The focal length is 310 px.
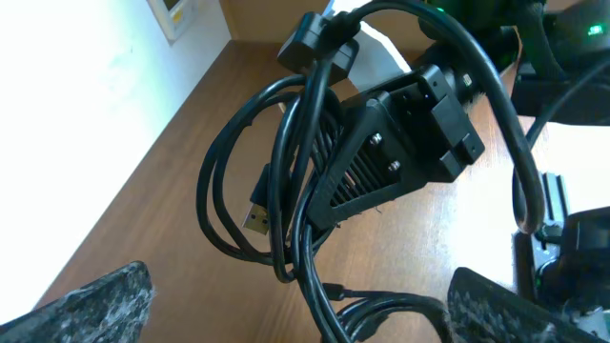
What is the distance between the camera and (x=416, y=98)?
18.0 centimetres

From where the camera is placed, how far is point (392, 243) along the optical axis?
1.648 feet

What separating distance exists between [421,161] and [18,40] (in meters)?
0.569

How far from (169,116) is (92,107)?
0.633ft

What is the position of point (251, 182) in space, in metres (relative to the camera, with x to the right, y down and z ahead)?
(-0.107, 0.020, 0.609)

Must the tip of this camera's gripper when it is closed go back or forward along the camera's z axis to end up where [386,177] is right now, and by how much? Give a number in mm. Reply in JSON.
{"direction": "forward", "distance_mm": 101}

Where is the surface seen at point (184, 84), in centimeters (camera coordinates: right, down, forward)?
(-30.2, -21.9, 76.9)

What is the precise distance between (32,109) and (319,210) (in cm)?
52.2

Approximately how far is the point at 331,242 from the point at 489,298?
0.447 metres

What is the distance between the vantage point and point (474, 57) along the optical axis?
0.126m

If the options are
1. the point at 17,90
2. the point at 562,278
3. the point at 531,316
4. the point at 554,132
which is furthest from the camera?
the point at 554,132

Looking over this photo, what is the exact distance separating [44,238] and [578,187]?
90.4cm

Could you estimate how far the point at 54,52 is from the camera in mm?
481

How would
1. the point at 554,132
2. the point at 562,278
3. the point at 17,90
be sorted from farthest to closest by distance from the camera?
1. the point at 554,132
2. the point at 17,90
3. the point at 562,278

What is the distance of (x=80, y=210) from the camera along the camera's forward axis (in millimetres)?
563

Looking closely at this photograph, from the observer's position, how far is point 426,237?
501 millimetres

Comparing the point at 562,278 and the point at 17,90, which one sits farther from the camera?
the point at 17,90

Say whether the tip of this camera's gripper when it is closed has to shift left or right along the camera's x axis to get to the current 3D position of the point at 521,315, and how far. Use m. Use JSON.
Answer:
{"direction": "right", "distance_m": 0.048}

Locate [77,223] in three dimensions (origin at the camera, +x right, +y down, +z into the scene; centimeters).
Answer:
(-41.8, 9.4, 56.1)

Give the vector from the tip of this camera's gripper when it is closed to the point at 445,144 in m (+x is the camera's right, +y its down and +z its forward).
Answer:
(0.082, -0.050, 0.085)

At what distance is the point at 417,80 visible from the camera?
17.5 cm

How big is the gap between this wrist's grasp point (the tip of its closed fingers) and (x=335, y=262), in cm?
41.8

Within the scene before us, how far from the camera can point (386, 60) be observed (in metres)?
0.194

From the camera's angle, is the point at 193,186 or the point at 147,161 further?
the point at 147,161

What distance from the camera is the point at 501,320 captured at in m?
0.073

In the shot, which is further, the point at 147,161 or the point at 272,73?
the point at 272,73

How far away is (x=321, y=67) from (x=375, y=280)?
396 millimetres
